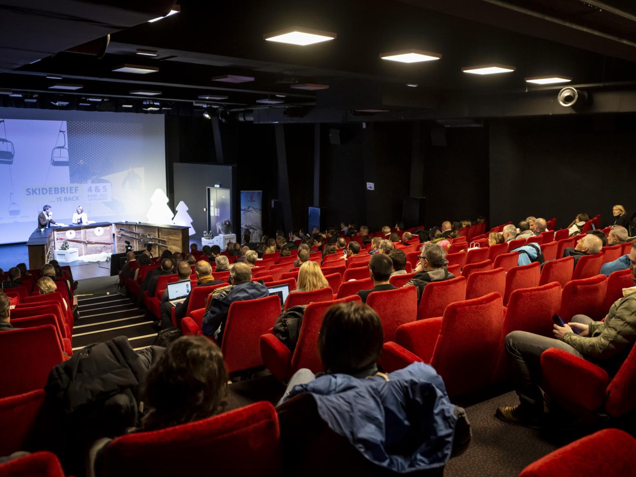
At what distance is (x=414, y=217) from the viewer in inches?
601

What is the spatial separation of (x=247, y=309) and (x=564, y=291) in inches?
85.8

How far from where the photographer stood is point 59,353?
3.41 meters

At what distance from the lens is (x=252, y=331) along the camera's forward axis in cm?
396

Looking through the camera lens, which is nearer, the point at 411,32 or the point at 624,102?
the point at 411,32

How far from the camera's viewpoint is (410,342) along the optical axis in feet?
10.2

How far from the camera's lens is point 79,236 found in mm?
16073

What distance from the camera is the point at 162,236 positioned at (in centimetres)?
1618

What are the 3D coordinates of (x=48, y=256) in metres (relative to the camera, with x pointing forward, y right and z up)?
(14.65, -7.53, -0.50)

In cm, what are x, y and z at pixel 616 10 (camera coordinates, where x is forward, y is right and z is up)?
(459, 256, 195)

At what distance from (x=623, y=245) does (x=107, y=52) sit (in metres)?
6.94

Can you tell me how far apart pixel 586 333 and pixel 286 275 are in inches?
137

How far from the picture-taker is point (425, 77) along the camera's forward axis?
9.64 m

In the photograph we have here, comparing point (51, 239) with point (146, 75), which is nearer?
point (146, 75)

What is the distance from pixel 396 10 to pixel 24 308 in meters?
4.70

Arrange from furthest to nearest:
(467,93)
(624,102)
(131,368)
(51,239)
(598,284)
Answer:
(51,239)
(467,93)
(624,102)
(598,284)
(131,368)

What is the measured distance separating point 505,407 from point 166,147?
17938mm

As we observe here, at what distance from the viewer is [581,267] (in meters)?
5.04

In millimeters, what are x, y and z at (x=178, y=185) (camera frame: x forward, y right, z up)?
(19513, -5177, 1969)

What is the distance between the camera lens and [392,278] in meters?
4.55

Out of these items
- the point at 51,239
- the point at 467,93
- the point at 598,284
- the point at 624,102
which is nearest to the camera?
the point at 598,284

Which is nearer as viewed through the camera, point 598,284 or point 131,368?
point 131,368

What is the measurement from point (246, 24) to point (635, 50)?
4.39 m
